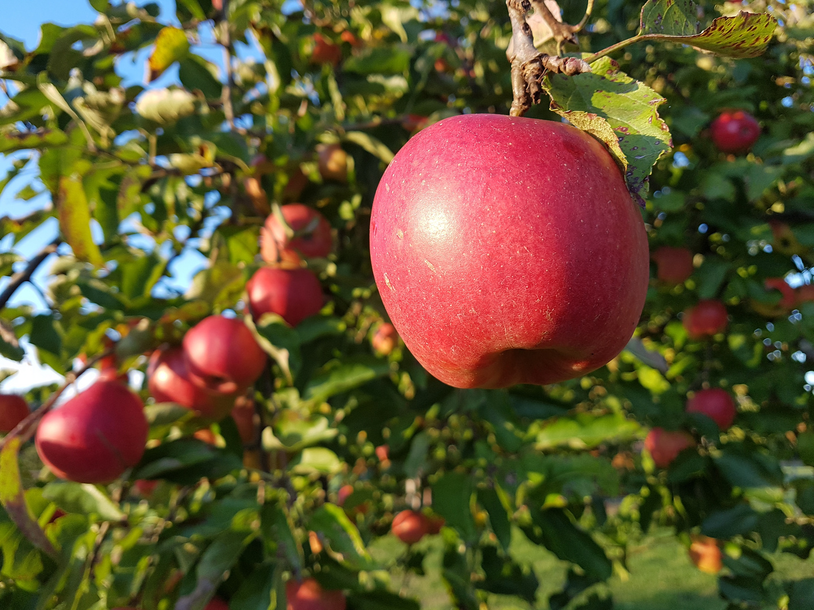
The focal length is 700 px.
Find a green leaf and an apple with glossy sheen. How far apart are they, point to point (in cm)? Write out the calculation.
Green leaf: pixel (618, 114), depth: about 19.8 cm
Apple with glossy sheen: pixel (507, 251), depth: about 19.4 cm
Offset across the image: about 5.1 cm
Depth offset = 19.8 - 19.4 = 0.4 cm
Distance = sqrt(offset across the image^2 + depth offset^2) = sqrt(5.1^2 + 0.4^2) = 5.1 cm
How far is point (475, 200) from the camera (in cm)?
19.6
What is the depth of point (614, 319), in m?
0.202
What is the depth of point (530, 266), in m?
0.194
